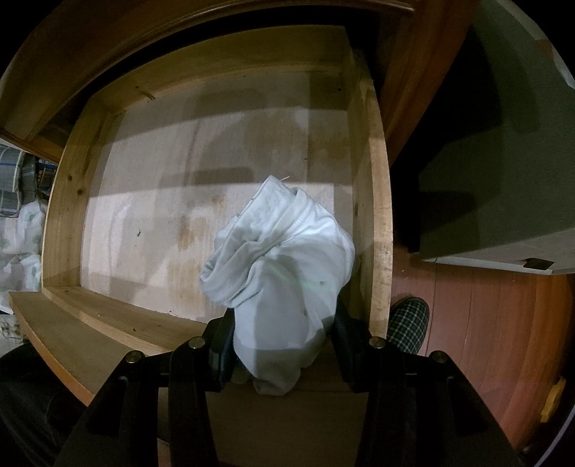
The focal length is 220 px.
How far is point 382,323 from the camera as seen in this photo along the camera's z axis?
9.7 centimetres

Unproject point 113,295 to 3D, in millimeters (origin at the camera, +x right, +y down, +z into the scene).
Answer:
(-204, 61, 196)

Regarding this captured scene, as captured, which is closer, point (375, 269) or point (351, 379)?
point (351, 379)

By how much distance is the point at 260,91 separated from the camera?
19.9cm

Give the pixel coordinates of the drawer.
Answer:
[65, 201]

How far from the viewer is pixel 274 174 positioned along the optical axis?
185mm

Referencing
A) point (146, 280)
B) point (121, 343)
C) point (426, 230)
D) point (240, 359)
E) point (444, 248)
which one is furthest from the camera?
point (426, 230)

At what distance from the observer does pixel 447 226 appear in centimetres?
23.5

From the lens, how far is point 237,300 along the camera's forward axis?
9.2 centimetres

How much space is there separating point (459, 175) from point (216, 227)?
277 mm

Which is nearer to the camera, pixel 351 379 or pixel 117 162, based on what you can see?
pixel 351 379

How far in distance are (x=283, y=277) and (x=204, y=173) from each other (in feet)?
0.496

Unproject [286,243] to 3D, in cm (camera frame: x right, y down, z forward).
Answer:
(0.0, 0.0, 10.0)

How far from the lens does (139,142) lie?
0.706 ft

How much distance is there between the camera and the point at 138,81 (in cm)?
17.9

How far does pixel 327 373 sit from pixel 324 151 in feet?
0.559

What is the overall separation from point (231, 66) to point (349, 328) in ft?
0.919

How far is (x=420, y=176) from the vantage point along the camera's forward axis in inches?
12.00
